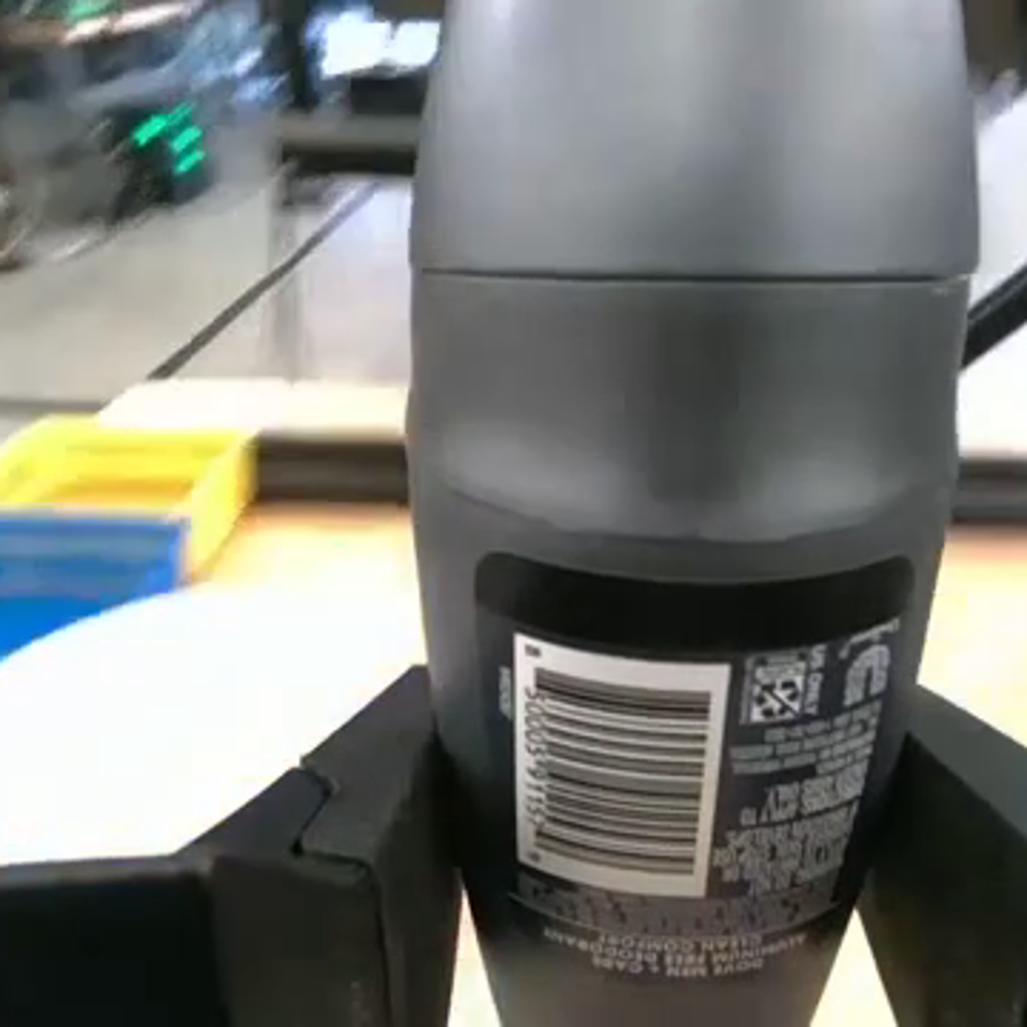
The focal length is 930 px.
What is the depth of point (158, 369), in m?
2.881
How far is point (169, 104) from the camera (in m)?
4.387
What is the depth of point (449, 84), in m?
0.067
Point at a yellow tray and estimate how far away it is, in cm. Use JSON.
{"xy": [78, 466], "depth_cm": 61.2}
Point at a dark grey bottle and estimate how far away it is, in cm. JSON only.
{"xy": [691, 232], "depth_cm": 6.0}
